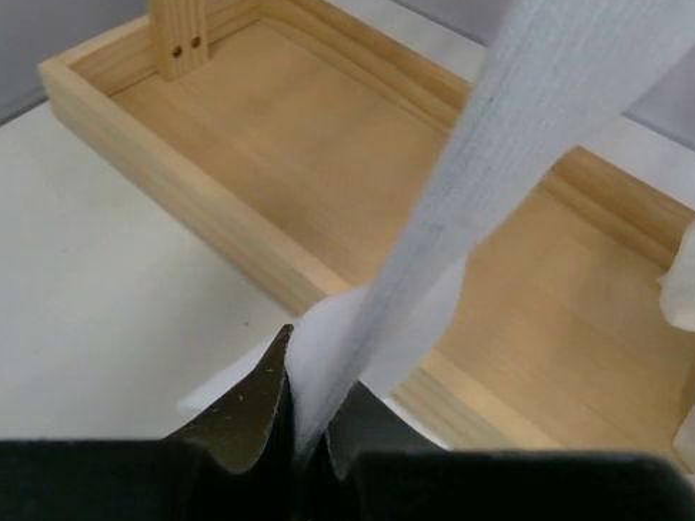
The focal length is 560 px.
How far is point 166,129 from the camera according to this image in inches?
17.56

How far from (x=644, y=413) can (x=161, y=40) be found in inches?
17.59

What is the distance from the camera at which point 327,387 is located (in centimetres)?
9.9

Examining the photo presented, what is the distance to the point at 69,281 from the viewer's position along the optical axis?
1.175 ft

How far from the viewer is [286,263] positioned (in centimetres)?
33.2

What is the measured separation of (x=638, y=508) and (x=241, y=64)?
1.716ft

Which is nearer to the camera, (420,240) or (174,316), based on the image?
(420,240)

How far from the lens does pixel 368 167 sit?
0.452 metres

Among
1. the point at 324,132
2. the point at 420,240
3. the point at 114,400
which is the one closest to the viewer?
the point at 420,240

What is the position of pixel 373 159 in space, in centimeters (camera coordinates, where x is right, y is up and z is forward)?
(2.1, 8.2, 45.8)

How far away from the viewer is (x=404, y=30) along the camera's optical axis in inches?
23.02

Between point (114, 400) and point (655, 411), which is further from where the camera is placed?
point (655, 411)

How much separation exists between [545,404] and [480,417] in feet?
0.258

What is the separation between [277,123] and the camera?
0.467 metres

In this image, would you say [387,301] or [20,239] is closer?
[387,301]

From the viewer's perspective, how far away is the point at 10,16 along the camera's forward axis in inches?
18.30

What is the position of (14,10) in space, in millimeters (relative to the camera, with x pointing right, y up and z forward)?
(-288, 217, 464)

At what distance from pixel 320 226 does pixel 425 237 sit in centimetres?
33.4

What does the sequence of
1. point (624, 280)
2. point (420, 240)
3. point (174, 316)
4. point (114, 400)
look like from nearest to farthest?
point (420, 240) < point (114, 400) < point (174, 316) < point (624, 280)

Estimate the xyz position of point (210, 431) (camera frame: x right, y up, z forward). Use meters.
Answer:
(-0.020, -0.025, 0.080)

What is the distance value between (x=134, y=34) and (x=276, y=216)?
19.6 cm

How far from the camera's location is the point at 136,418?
0.314m

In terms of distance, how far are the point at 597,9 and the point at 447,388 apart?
25.5 centimetres
